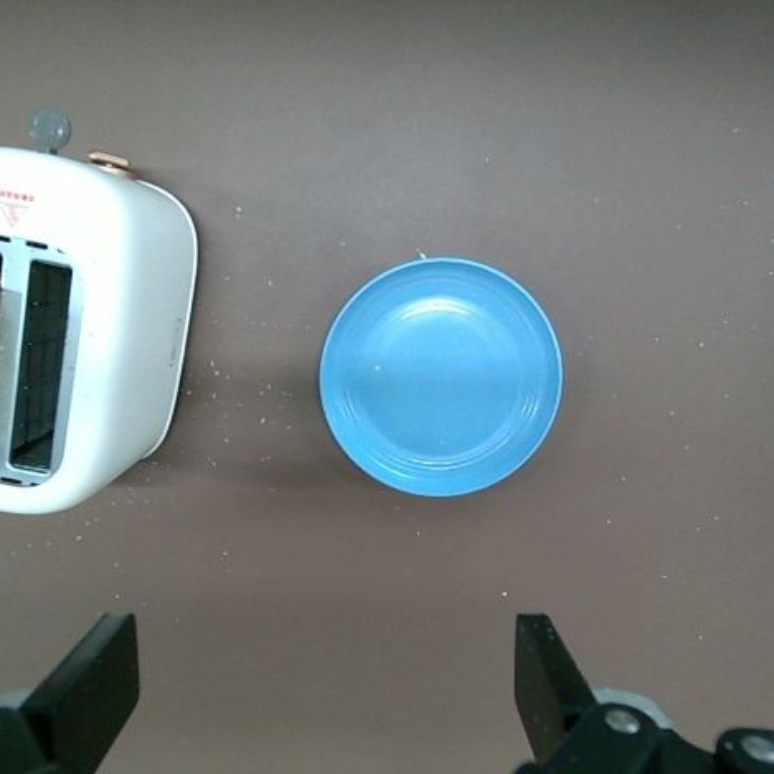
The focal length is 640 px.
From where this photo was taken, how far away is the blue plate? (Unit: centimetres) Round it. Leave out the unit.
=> 54
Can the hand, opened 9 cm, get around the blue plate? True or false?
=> False
